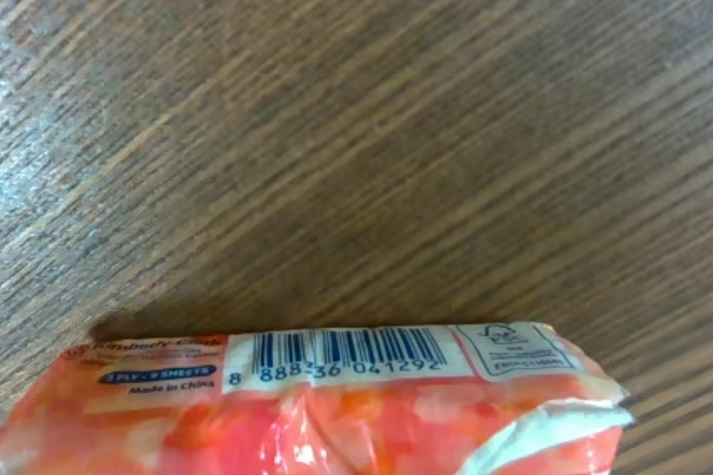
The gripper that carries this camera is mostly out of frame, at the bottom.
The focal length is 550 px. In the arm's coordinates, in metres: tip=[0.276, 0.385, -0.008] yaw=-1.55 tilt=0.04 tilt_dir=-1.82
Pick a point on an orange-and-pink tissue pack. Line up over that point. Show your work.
Orange-and-pink tissue pack: at (318, 452)
Where the gripper would land: (311, 455)
Error right in the image ≈ 0.000 m
Error up in the image ≈ 0.026 m
Image right, in the arm's axes = (cos(yaw), sin(yaw)) = (cos(-1.55), sin(-1.55)) = (0.021, -1.000)
Image up, in the arm's axes = (-sin(yaw), cos(yaw)) = (1.000, 0.021)
Move = error right × image right + error up × image up = 0.000 × (0.021, -1.000) + 0.026 × (1.000, 0.021) = (0.026, 0.001) m
New position = tip + move = (0.276, 0.385) + (0.026, 0.001) = (0.302, 0.386) m
Length of the move = √(0.026² + 0.001²) = 0.026 m
Already lined up (within 0.02 m)? 0.026 ≥ 0.02, so no
